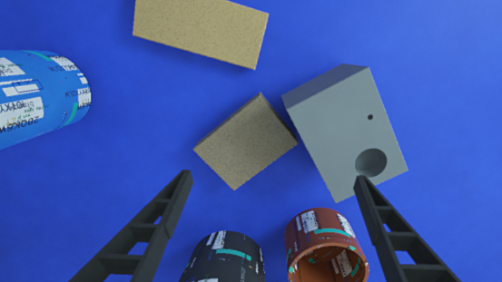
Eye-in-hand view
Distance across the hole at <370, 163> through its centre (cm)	2.5
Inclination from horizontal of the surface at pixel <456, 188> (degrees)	0
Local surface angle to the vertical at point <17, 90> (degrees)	0
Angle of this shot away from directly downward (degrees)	21
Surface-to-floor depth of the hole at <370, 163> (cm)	1.2
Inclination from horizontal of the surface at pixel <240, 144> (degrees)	0
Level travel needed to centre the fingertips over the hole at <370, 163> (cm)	7.9
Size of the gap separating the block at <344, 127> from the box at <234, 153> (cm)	0.5
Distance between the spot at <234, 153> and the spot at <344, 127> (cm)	10.1
